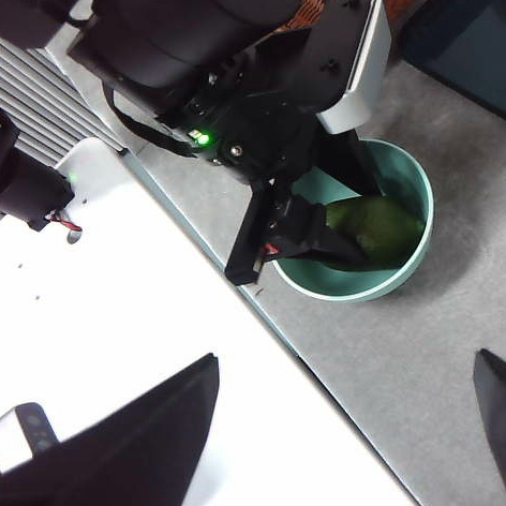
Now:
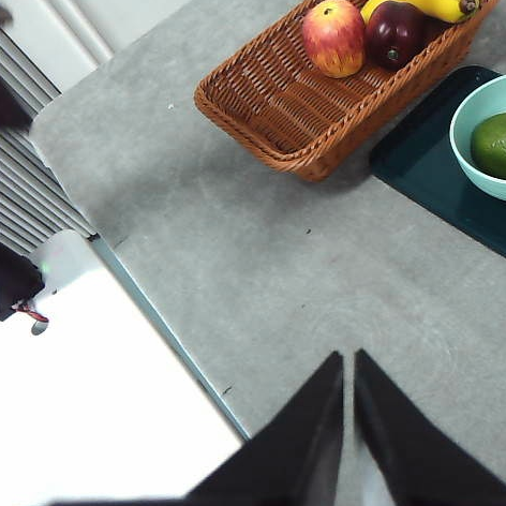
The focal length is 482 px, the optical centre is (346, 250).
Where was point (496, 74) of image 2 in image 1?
out of view
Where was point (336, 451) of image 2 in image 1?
on the gripper
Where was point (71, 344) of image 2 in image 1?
[106, 251]
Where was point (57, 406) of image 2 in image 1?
[99, 310]
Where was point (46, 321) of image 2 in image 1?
[80, 230]
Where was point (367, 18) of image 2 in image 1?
out of view
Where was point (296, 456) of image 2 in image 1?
on the gripper
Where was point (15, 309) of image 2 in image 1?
[49, 219]
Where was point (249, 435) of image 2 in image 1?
[282, 334]
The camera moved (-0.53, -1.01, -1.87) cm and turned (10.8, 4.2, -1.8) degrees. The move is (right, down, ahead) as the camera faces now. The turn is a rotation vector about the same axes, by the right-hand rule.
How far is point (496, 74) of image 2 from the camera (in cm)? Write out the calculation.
Same point in image 1: out of view, so can't triangulate
Depth by eye ≈ 49.4 cm
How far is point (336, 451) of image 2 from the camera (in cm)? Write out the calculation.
Same point in image 1: it moves with the camera, so can't triangulate
Depth by eye ≈ 10.1 cm
